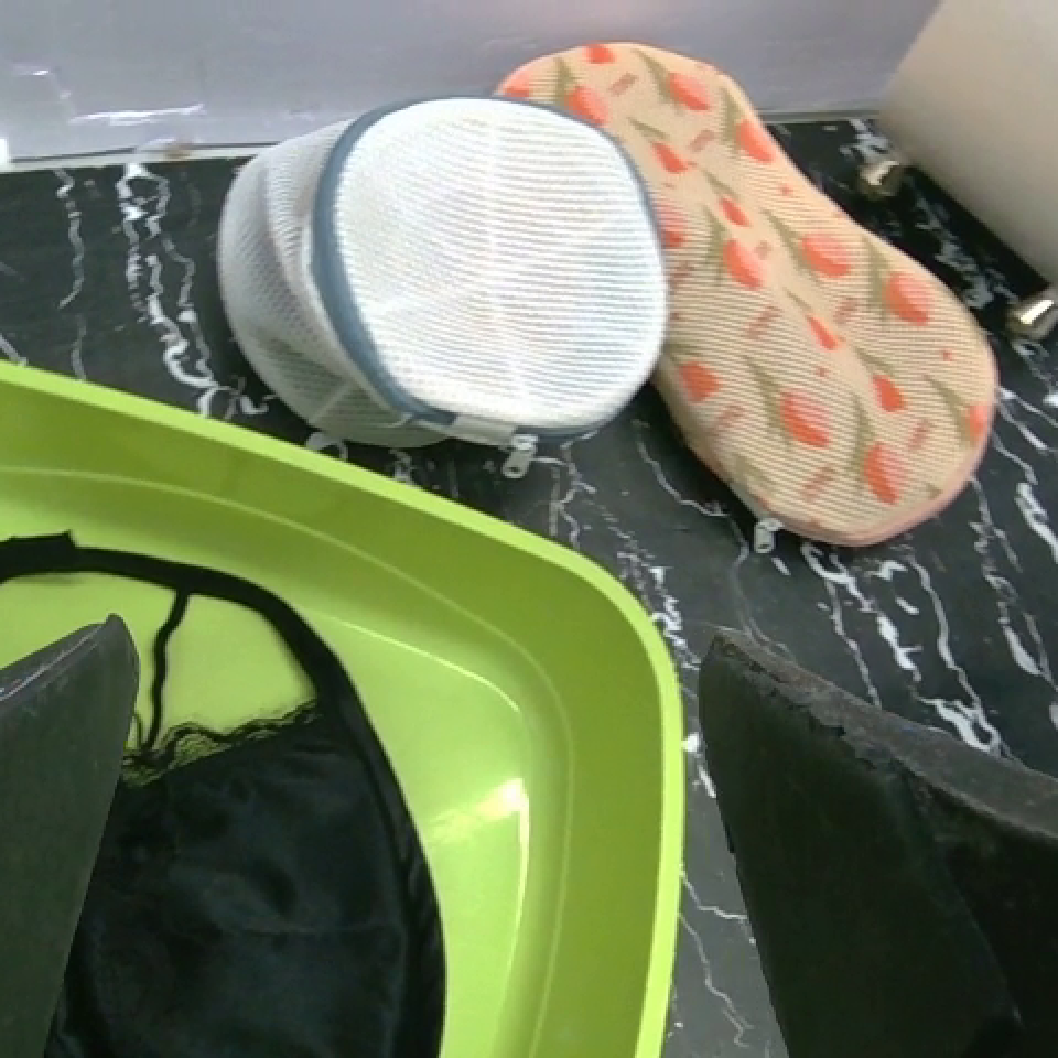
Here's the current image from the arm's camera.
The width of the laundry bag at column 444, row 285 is 0.198 metres.
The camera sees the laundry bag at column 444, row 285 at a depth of 0.380 metres.
